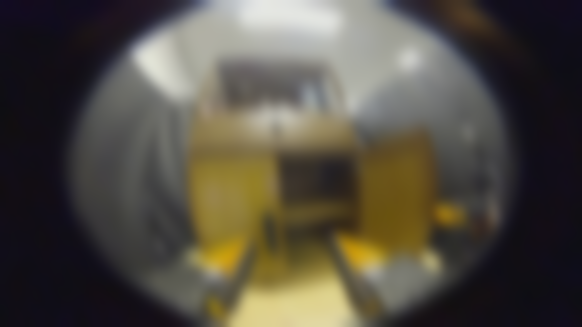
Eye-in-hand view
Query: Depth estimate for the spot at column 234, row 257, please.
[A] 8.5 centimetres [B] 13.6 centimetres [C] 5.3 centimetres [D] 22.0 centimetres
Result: A
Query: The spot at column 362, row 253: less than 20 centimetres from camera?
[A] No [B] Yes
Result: B
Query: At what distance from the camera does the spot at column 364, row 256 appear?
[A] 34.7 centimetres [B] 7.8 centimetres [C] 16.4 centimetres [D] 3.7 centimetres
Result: B
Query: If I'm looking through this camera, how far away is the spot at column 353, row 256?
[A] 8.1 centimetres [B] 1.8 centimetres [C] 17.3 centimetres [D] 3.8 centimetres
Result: A
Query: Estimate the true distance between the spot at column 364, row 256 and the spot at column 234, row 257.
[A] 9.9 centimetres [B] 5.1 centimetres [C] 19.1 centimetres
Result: A
